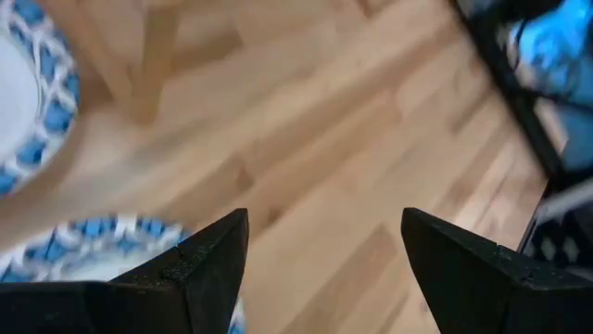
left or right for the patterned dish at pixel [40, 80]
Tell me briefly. Easy: left.
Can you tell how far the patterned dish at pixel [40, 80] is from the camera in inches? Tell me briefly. 8.7in from the camera.
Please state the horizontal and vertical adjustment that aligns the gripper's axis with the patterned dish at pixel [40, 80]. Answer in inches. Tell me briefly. It's 8.1in to the left and 1.7in up.
